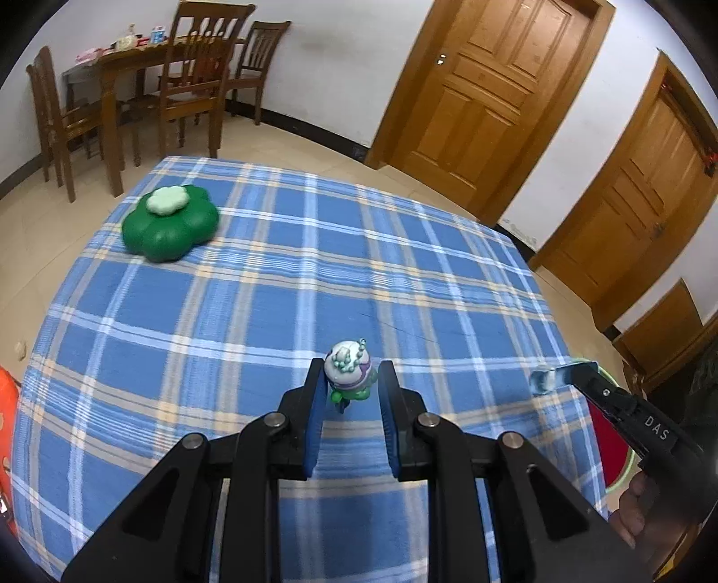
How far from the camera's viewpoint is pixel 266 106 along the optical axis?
5.775ft

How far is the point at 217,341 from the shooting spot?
0.549 ft

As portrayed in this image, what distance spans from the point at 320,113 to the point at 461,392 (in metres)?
2.066

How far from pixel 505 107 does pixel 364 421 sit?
195.4 centimetres

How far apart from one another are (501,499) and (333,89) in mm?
2099

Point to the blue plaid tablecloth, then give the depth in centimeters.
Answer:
(278, 305), 20.1 centimeters

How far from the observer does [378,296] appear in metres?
0.238

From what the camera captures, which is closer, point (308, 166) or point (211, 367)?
point (211, 367)

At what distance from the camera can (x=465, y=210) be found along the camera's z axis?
6.068 feet

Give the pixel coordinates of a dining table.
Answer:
[137, 59]

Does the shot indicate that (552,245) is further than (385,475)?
Yes

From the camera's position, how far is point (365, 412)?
0.170 meters

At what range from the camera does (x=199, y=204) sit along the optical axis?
0.206 meters

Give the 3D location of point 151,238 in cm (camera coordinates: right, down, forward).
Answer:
(-16.3, -4.7, 17.2)

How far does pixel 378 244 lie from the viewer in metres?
0.286

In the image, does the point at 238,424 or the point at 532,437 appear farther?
the point at 532,437

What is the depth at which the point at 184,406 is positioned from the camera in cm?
13.4

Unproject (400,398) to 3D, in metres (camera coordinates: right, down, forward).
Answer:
(0.016, 0.036, 0.092)

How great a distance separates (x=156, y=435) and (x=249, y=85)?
7.126 ft
